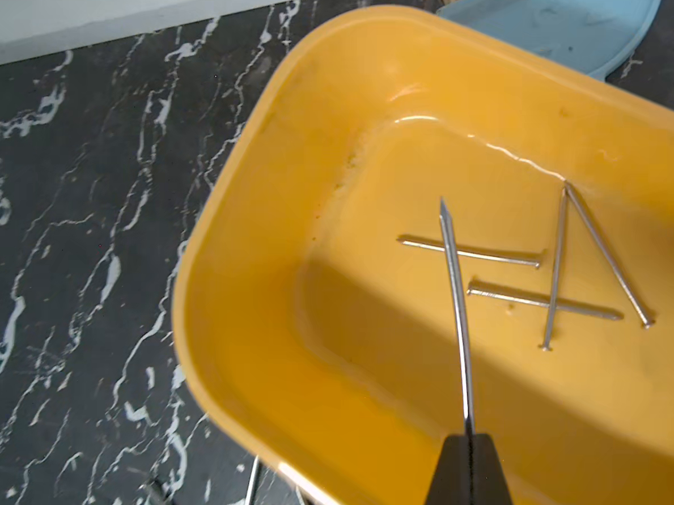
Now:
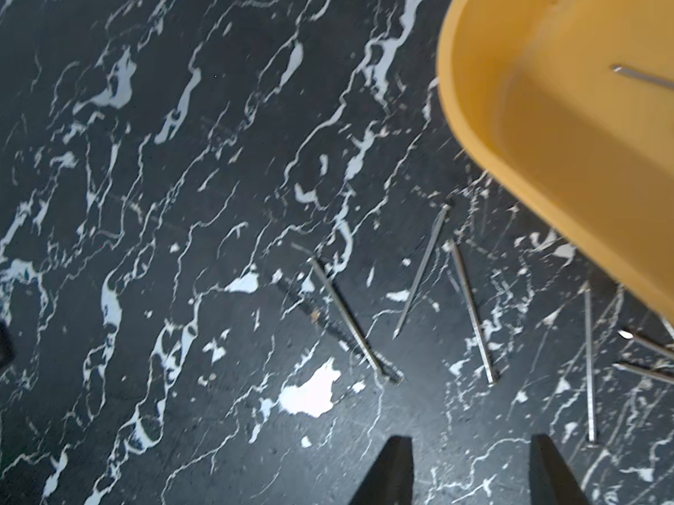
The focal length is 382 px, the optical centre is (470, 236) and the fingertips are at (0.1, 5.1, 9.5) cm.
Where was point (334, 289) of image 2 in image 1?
out of view
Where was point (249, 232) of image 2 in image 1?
[84, 462]
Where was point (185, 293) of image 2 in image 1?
out of view
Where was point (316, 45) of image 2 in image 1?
[132, 255]
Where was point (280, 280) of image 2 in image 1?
out of view
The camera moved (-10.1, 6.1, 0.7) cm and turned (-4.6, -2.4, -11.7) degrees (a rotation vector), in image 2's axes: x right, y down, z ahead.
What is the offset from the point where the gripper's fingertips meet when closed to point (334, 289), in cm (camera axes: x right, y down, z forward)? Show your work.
Match in image 1: out of view, so can't triangulate
Depth ~ 22.2 cm
Right of the camera ~ -7.9 cm
Down from the camera ~ 2.9 cm
Offset = (right, down, depth) - fingertips = (-7.9, 2.9, 22.2) - (0.1, 5.1, 9.5) = (-8.0, -2.2, 12.7) cm
Between the fingers? no
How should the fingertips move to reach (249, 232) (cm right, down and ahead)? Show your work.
Match in image 1: (84, 462)
Lens distortion: small
With the camera's turn undone = (84, 462) rotated by (4.6, 2.4, 11.7) degrees = (96, 341)
Disparity in x = 96 - 249 = -153 px
Pixels from centre = 96 - 470 = -374 px
Depth = (focal length * move right - pixels from centre * move ahead) / disparity = (382 * (-10.1) - (-374) * 0.7) / (-153) = (-3858.2 - (-261.8)) / (-153) = -3596.4 / (-153) = 23.5 cm
Right of the camera = (x - centre x) * depth / focal length = (249 - 470) * 23.5 / 382 = -13.6 cm
Down from the camera = (y - centre y) * depth / focal length = (232 - 236) * 23.5 / 382 = -0.2 cm
Offset = (right, down, depth) - fingertips = (-13.6, -0.2, 23.5) - (0.1, 5.1, 9.5) = (-13.7, -5.3, 14.0) cm
Between the fingers? no
